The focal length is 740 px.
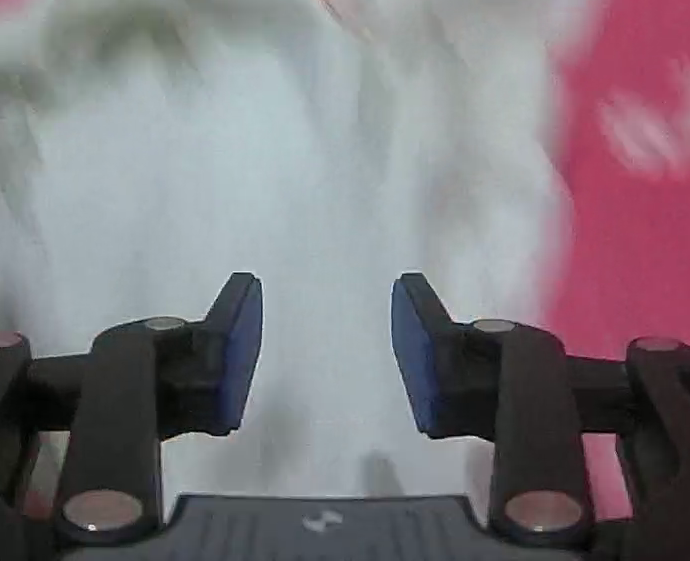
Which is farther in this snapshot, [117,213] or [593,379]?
[117,213]

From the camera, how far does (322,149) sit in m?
0.351

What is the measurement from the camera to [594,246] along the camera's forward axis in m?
0.303

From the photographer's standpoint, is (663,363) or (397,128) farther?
(397,128)

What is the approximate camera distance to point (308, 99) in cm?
36.7

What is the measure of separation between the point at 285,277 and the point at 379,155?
72 millimetres

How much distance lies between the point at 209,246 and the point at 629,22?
9.49 inches

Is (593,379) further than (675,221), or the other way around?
(675,221)

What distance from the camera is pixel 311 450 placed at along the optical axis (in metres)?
0.289

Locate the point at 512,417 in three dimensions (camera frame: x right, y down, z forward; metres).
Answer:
(0.018, 0.015, 0.077)

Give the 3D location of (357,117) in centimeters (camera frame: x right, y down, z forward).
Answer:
(0.6, -7.8, 35.4)

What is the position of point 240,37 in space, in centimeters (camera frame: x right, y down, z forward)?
(-5.8, -13.3, 39.5)

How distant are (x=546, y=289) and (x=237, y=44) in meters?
0.217

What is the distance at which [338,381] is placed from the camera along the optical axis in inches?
11.81

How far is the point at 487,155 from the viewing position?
1.064ft

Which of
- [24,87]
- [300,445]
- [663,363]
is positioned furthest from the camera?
[24,87]

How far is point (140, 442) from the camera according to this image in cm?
7.2

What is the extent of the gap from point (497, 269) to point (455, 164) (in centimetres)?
5.5

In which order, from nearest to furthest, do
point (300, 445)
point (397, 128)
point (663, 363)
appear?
point (663, 363) → point (300, 445) → point (397, 128)

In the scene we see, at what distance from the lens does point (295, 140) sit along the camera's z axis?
357 millimetres

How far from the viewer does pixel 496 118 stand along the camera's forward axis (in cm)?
33.2

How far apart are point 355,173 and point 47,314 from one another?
0.161 m

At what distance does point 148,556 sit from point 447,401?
4.8 cm
